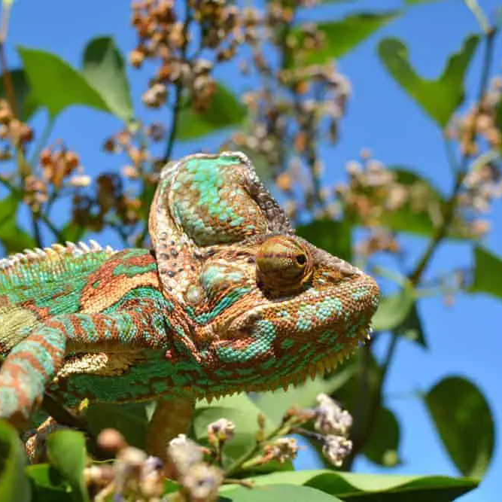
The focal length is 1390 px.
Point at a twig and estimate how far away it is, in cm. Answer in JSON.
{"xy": [424, 260], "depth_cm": 44.6}
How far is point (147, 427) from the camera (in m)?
0.337
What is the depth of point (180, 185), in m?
0.320
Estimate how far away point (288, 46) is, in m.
0.514
